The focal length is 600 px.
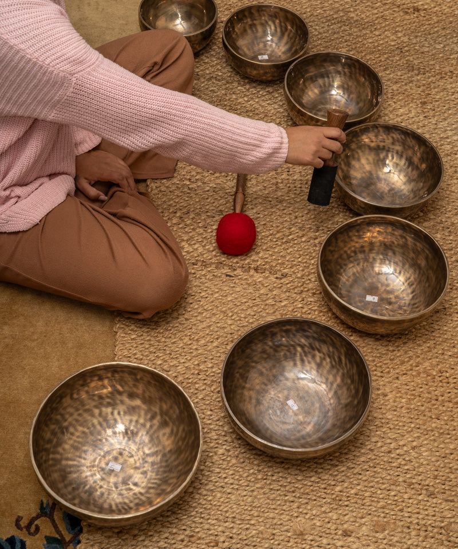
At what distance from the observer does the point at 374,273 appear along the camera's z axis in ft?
4.49

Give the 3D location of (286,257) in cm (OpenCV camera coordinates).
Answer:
(13, -4, 141)

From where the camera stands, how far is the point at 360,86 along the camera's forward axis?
1.73m

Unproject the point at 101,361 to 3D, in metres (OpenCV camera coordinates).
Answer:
(-0.26, 0.18, 1.24)

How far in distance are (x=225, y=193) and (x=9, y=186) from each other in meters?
0.54

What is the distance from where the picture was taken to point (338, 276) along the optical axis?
4.42 ft

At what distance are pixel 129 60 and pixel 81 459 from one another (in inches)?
38.9

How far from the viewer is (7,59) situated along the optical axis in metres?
0.97

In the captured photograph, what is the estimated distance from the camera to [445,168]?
1578mm

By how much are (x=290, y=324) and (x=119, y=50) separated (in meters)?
0.84

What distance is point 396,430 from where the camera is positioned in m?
1.16

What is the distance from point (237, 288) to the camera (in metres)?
1.36

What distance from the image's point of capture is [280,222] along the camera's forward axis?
1469 mm

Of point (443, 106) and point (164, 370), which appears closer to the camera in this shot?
point (164, 370)

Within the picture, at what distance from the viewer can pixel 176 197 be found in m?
1.50

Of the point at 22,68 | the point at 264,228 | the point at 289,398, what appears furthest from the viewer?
the point at 264,228

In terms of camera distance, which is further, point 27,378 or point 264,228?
point 264,228

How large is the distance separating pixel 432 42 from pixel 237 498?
5.00ft

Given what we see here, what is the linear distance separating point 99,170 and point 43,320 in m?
0.36

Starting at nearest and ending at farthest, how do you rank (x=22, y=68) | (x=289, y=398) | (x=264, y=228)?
(x=22, y=68) < (x=289, y=398) < (x=264, y=228)

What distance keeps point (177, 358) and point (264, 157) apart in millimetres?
447

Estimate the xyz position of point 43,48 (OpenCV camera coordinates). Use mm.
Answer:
(-299, -363, 972)
